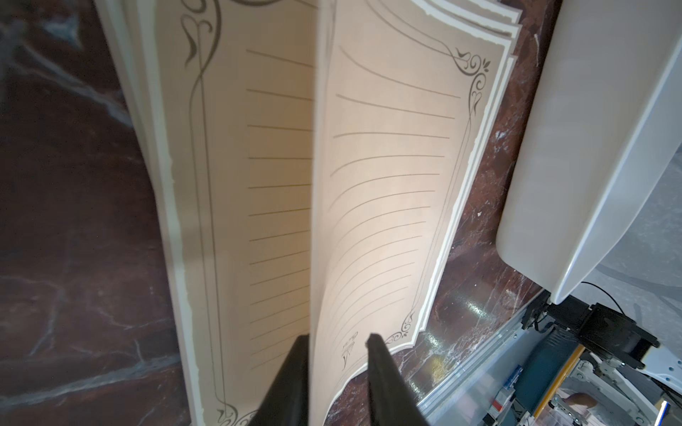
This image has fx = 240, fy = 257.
between pixel x=274, y=229 and the top sheet at pixel x=387, y=184 which is further from camera
Reply in plain English.
Answer:
Comparing pixel x=274, y=229 with the top sheet at pixel x=387, y=184, the object at greater depth is the top sheet at pixel x=387, y=184.
Estimate the real-world distance between the top sheet at pixel x=387, y=184 and pixel x=133, y=327. Use centimeters. Reply in plain English.
Answer:
Taking depth into account, the top sheet at pixel x=387, y=184 and pixel x=133, y=327 are 14.3 cm apart.
What's the depth of pixel x=405, y=302 in this frame? Use centimeters. Reply in plain English.
Answer:
The picture puts pixel x=405, y=302 at a depth of 21.9 cm.
How far back from the lens is pixel x=270, y=122? Use centimeters. Reply in plain English.
Answer:
The camera depth at pixel x=270, y=122 is 10.0 cm.
Estimate depth: pixel x=273, y=411. Use centimeters. Reply in plain English.
Answer:
The depth of pixel x=273, y=411 is 6.1 cm.
